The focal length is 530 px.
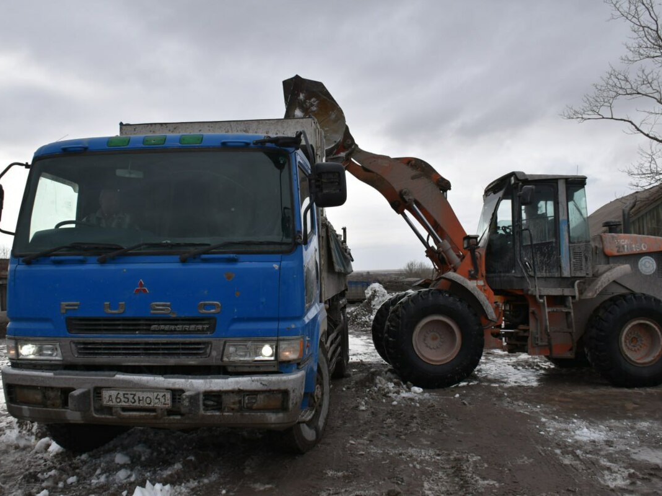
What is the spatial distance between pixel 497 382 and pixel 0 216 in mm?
6556

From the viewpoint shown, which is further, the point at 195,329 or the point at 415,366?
the point at 415,366

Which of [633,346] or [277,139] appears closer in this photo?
[277,139]

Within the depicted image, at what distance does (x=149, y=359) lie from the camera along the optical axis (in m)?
3.66

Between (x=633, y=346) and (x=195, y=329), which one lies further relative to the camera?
(x=633, y=346)

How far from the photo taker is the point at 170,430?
206 inches

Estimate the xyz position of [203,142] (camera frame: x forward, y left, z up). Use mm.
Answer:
(4075, 978, 809)

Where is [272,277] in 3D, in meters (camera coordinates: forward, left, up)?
(3.68, 0.41, -0.20)

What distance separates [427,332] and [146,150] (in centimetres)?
468

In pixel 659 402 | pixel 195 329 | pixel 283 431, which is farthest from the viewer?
pixel 659 402

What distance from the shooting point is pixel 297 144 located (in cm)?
404

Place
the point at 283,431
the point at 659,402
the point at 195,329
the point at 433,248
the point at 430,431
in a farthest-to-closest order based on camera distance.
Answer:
the point at 433,248
the point at 659,402
the point at 430,431
the point at 283,431
the point at 195,329

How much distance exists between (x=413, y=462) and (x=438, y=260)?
4.28 m

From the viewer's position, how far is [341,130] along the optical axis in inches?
310

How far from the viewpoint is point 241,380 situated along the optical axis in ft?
11.8

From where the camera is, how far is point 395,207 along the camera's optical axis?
8469mm

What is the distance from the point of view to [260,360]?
3.65 m

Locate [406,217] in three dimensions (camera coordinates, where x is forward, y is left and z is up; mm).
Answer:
(8463, -1204, 480)

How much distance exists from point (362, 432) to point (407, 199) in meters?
3.99

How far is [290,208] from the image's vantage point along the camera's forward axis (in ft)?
13.0

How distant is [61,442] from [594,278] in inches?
273

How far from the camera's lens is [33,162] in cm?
415

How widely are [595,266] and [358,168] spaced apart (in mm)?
3784
